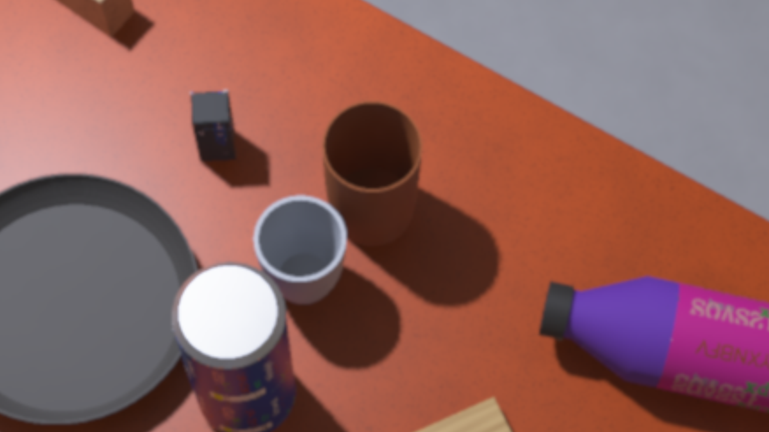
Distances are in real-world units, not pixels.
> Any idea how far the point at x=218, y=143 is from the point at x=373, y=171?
0.089 m
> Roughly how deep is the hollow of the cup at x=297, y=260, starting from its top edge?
0.058 m
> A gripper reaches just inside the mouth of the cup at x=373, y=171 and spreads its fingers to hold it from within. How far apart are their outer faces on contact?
0.050 m
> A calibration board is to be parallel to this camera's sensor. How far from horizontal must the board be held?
22°
